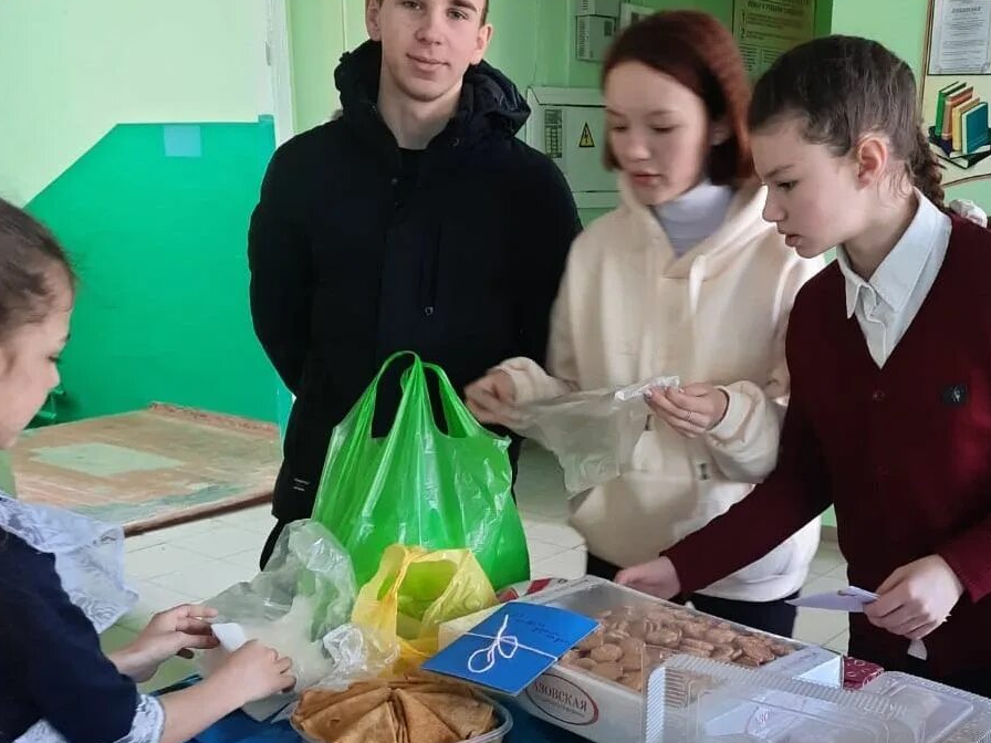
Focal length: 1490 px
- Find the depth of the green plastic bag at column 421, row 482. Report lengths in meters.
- From the viewpoint of this photo, the green plastic bag at column 421, row 482 is 1.86 meters away.
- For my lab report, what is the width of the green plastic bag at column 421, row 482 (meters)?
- The green plastic bag at column 421, row 482 has a width of 0.29 meters.
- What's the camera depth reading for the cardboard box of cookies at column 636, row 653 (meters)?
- The cardboard box of cookies at column 636, row 653 lies at roughly 1.57 meters from the camera.
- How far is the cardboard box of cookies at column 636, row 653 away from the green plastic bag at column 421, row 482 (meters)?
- The direct distance between the cardboard box of cookies at column 636, row 653 and the green plastic bag at column 421, row 482 works out to 0.42 meters.
